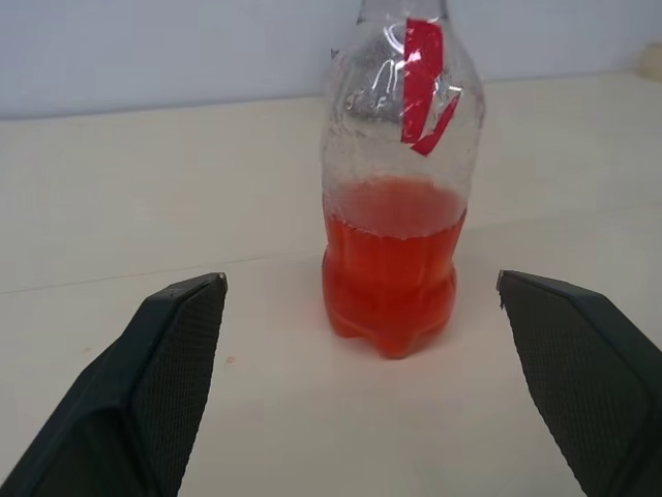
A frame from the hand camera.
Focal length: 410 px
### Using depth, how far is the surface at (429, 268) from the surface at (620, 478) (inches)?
4.2 in

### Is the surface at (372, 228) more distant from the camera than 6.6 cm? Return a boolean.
true

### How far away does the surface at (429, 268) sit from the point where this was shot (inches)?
6.5 in

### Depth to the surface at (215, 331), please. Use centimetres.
9.4 cm

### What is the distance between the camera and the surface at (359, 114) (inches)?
5.4 in

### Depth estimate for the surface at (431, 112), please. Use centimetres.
12.9 cm

